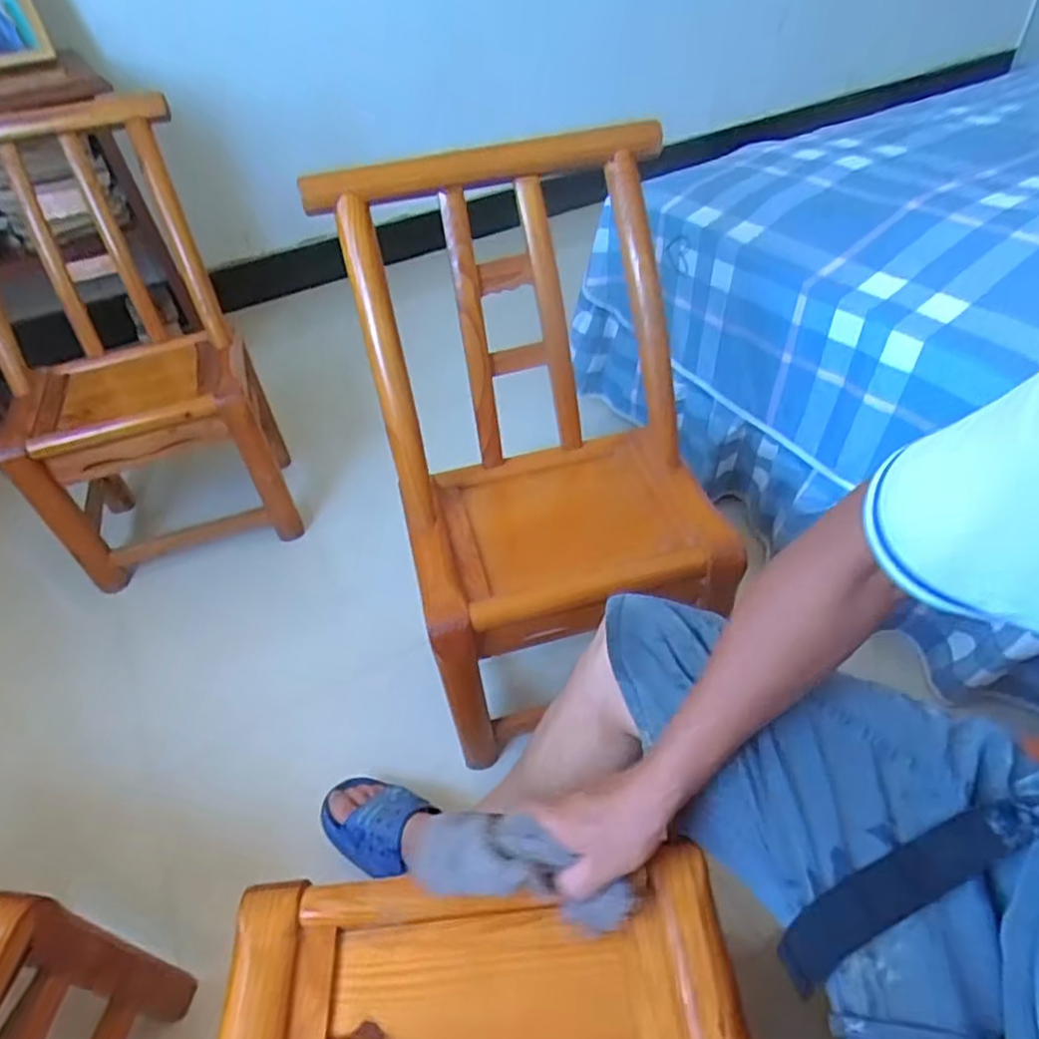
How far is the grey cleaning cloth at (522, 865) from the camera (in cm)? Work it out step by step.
Edge pixels: (417, 838), (636, 893)
Actual span ≈ 18.1 cm
Apparent span = √((636 − 417)² + (893 − 838)²) = 226 px
Focal length ≈ 670 px
Depth = focal length × actual span / apparent span = 670 × 18.1 / 226 = 53.7 cm
